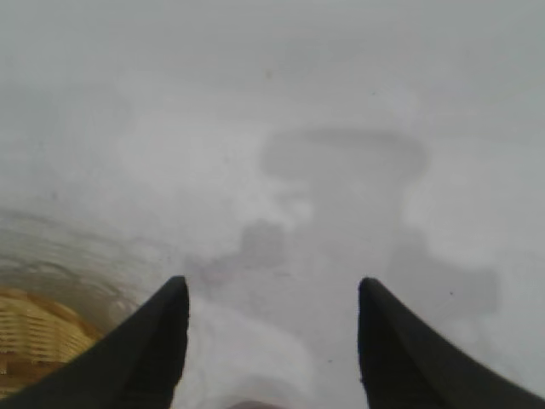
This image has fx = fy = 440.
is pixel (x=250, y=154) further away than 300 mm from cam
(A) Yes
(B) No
(B)
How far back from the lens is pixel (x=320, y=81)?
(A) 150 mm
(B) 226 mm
(B)
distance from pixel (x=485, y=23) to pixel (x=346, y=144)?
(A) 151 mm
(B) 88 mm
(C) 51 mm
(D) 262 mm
(B)
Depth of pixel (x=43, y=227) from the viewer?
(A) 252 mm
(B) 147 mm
(A)
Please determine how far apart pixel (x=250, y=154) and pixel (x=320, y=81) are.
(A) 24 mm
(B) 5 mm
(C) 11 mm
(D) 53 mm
(D)
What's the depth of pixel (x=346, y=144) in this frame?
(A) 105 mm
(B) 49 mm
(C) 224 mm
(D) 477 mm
(C)
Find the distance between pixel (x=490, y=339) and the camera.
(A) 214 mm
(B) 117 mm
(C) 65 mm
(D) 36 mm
(A)
